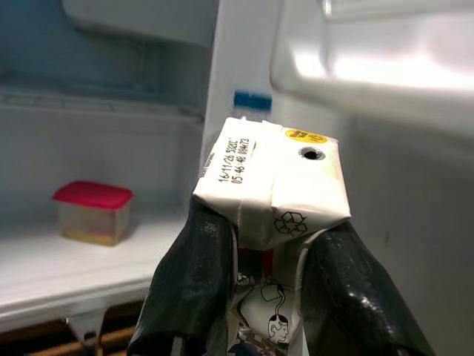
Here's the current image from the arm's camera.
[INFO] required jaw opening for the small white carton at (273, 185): 36 millimeters
